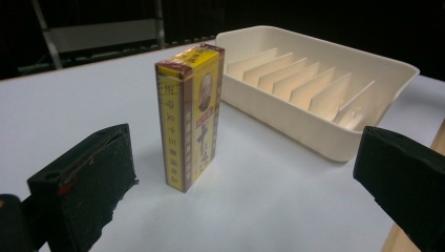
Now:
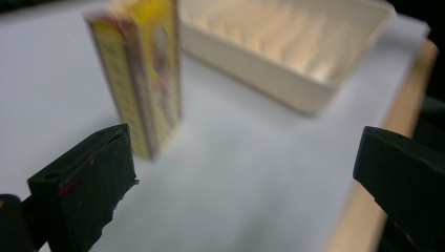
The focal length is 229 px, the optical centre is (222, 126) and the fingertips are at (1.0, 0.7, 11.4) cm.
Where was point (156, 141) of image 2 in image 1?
[192, 175]
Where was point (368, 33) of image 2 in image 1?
[395, 89]
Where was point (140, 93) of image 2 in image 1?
[185, 127]
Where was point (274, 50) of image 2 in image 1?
[303, 103]
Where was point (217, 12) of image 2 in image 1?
[253, 68]
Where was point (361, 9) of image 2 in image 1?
[386, 69]
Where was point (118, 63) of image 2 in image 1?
[172, 98]
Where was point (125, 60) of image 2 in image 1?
[179, 96]
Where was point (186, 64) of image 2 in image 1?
[221, 110]
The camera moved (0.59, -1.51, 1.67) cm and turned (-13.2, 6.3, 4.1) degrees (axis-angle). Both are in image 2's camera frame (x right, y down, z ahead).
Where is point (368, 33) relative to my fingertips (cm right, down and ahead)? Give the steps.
In image 1: (395, 89)
Lens distortion: small
With the camera's turn undone = (395, 89) rotated by (13.2, -6.3, -4.1) degrees = (364, 25)
Parallax in y = 25 - 33 = -8 px, too small to triangulate
Estimated depth: about 27.4 cm
Right of the camera: about 17.7 cm
Down from the camera: about -11.3 cm
From the fingertips = (right, down, depth) - fingertips = (17.7, -11.3, 27.4) - (1.0, 0.7, 11.4) = (16.7, -12.0, 16.0) cm
Would the fingertips close on that exact spot? no
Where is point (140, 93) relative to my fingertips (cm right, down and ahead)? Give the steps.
In image 1: (185, 127)
Lens distortion: small
With the camera's turn undone = (185, 127) rotated by (13.2, -6.3, -4.1) degrees = (155, 76)
Parallax in y = 76 - 93 = -17 px
Pixels from centre = 76 - 126 = -50 px
Depth = (focal length * move down - pixels from centre * move ahead) / parallax = (229 * (-1.51) - (-50) * 1.67) / (-17) = (-345.79 - (-83.5)) / (-17) = -262.29 / (-17) = 15.4 cm
Right of the camera = (x - centre x) * depth / focal length = (140 - 222) * 15.4 / 229 = -5.5 cm
Down from the camera = (y - centre y) * depth / focal length = (93 - 126) * 15.4 / 229 = -2.2 cm
From the fingertips = (right, down, depth) - fingertips = (-5.5, -2.2, 15.4) - (1.0, 0.7, 11.4) = (-6.5, -2.9, 4.0) cm
Would the fingertips close on that exact spot? no
